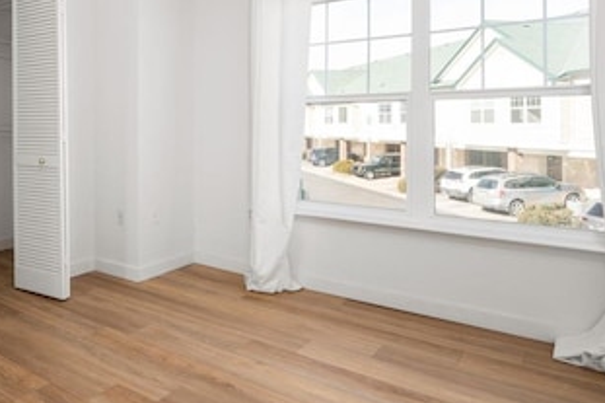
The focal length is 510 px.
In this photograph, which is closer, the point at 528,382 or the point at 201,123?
the point at 528,382

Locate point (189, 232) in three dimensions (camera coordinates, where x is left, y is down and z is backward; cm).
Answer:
(96, 26, -426)

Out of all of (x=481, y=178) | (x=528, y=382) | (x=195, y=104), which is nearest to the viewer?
(x=528, y=382)

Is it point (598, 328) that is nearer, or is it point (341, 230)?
point (598, 328)

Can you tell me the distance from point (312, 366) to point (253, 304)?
863 mm

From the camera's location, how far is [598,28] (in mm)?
2800

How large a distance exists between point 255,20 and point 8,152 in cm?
268

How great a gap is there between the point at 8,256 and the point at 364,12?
358 centimetres

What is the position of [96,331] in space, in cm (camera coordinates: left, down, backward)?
(117, 74, -283)

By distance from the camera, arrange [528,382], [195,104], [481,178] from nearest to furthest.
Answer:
1. [528,382]
2. [481,178]
3. [195,104]

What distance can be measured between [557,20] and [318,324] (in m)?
2.16

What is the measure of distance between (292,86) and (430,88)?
0.86m

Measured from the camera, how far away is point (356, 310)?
3.54 meters

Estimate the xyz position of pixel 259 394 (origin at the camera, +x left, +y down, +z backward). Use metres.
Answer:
(0.22, 0.82, -2.40)

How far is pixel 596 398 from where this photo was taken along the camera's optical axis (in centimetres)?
271

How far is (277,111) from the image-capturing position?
142 inches

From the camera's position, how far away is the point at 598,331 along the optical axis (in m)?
3.09

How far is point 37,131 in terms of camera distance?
3.10 meters

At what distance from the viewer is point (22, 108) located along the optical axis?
3123 millimetres

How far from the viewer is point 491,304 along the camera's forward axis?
11.0 feet

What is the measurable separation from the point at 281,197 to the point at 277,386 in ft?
4.84

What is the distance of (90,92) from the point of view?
3.69 metres

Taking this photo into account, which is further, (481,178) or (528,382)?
(481,178)
